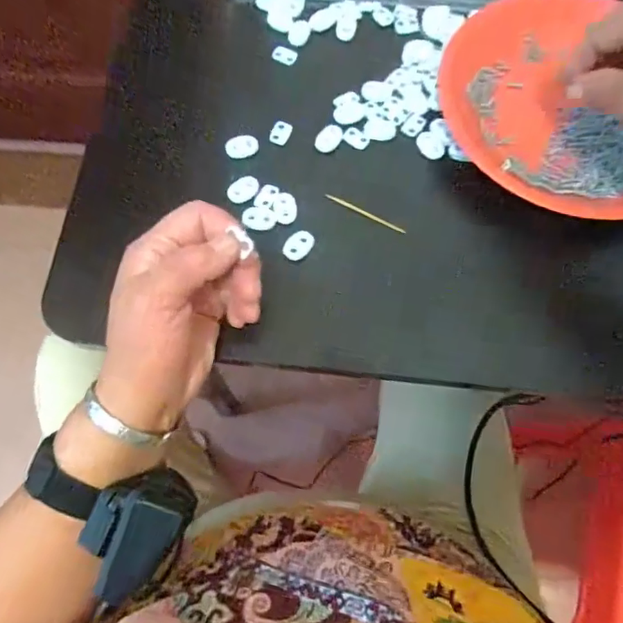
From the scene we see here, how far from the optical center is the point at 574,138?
374 millimetres

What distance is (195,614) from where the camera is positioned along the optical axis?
0.872 ft

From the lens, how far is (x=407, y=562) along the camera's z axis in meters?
0.28

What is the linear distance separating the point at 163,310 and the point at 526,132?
0.29 meters

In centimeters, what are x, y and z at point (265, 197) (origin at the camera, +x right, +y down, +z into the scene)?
(-3.2, -7.9, 35.5)

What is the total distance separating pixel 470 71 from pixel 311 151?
0.440 ft

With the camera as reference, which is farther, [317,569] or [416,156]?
[416,156]

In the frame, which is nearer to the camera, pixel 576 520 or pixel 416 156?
pixel 416 156

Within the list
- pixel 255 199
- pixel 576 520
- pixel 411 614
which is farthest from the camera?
pixel 576 520

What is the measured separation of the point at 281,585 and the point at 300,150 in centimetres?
28.2

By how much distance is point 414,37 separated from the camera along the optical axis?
0.41 meters

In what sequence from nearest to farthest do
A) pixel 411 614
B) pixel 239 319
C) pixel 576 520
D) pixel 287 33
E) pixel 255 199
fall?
pixel 411 614, pixel 239 319, pixel 255 199, pixel 287 33, pixel 576 520

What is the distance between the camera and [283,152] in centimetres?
37.3

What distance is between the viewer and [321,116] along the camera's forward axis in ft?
1.25

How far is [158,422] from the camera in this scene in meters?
0.28

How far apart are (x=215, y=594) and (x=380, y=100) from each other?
34.6cm

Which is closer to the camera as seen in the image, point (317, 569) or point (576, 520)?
point (317, 569)

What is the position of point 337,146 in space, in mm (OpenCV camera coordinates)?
(19, -121, 375)

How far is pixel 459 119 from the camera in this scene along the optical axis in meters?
0.37

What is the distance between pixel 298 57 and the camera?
40.0 cm

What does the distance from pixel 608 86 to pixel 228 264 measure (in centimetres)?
24.2

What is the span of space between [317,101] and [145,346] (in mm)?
236

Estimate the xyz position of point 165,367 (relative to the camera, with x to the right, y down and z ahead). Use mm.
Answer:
(-75, 29, 263)
